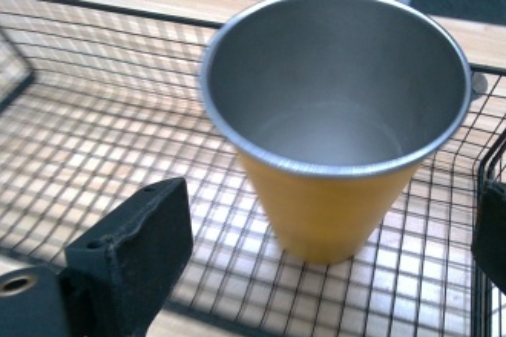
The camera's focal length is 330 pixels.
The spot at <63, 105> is 0.0 centimetres above the tabletop.
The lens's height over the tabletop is 18.6 centimetres.
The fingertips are 8.7 centimetres off the tabletop.
